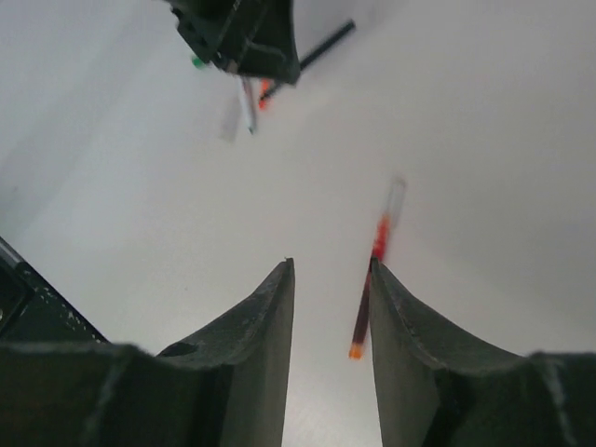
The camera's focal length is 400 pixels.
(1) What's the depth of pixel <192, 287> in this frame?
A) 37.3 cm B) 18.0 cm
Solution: A)
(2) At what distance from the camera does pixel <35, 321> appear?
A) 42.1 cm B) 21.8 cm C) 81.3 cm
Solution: A)
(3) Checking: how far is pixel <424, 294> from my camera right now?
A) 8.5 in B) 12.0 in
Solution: B)
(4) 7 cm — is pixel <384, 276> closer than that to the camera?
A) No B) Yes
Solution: A)
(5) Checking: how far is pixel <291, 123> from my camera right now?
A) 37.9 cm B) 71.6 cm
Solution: A)
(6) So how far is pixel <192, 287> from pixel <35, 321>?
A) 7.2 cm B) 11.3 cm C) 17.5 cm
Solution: C)
